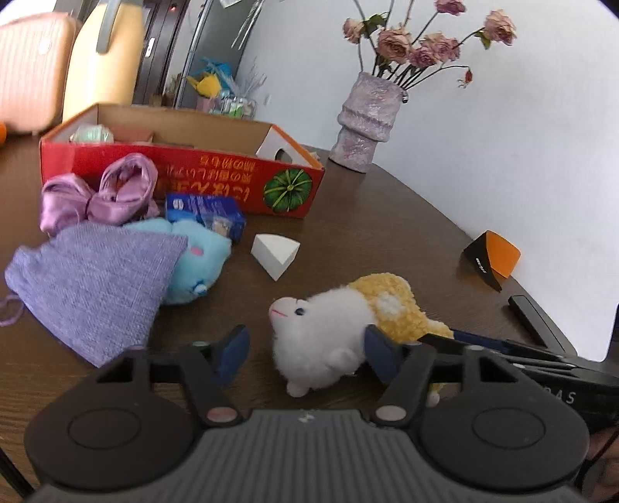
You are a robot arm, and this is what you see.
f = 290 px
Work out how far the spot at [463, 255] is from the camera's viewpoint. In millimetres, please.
485 mm
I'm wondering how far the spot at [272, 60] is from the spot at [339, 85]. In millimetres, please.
991 mm
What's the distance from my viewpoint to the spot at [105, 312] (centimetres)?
13.0 cm
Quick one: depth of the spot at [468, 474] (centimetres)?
3.4 cm
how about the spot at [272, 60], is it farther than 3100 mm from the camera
no
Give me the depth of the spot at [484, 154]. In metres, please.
0.572 m
